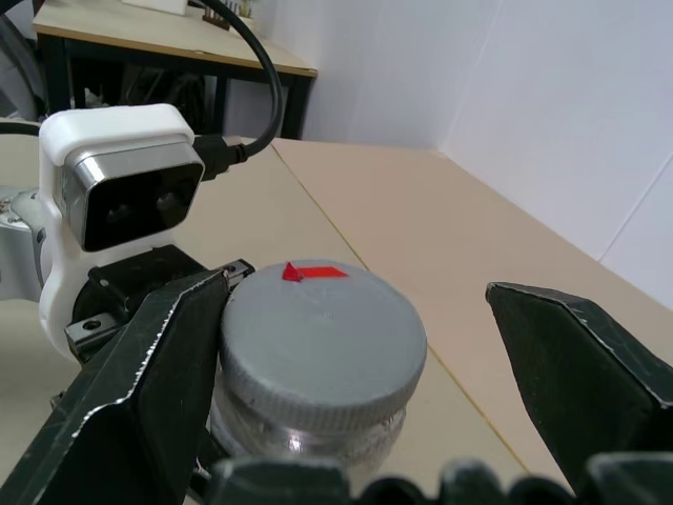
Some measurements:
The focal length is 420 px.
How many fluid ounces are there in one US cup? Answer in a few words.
8 fluid ounces
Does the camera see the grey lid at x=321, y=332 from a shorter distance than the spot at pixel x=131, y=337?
nope
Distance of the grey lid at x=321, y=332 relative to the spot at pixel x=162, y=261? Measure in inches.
4.2
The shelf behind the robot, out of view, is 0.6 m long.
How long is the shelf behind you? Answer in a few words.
0.6 m
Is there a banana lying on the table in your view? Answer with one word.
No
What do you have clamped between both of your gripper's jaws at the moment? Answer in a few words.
Nothing, the jaws are open
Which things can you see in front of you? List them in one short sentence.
I can see a clear jar with a grey lid and a red mark, two dark gripper jaws, a white-mounted camera with a black cable, tabletops and pale walls.
